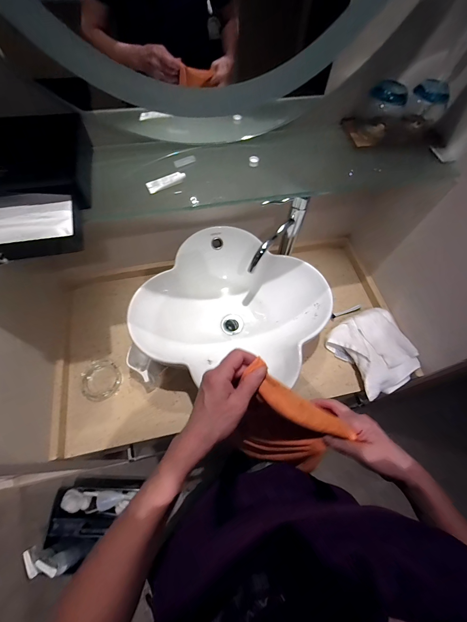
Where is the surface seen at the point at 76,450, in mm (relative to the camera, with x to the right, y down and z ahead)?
(-395, 350, 692)

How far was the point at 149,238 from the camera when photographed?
0.81 meters

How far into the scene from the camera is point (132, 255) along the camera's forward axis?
2.724 feet

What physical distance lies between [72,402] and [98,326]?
21.9 cm

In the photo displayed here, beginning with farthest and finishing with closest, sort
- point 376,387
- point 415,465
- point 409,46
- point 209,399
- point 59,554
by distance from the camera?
point 59,554
point 376,387
point 409,46
point 415,465
point 209,399

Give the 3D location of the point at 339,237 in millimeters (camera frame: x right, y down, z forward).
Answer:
(380, -264, 988)

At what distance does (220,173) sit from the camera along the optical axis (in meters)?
0.74

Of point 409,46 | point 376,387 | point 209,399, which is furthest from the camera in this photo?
point 376,387

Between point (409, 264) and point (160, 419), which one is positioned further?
point (409, 264)

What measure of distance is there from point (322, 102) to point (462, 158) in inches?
12.22

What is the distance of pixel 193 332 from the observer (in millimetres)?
776

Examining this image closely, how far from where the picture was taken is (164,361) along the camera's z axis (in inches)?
23.95

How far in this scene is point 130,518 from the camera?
0.30 metres

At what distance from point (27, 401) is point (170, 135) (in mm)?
663

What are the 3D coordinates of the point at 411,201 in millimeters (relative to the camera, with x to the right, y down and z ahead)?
(452, -278, 698)

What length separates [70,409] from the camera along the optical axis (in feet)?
2.39

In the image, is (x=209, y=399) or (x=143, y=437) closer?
(x=209, y=399)

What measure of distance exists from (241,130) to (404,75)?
1.191 ft

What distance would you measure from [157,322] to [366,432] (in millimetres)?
529

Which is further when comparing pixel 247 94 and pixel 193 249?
pixel 193 249

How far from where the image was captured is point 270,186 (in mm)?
754

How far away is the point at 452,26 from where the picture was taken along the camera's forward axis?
0.52 metres

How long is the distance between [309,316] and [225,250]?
31.2 centimetres
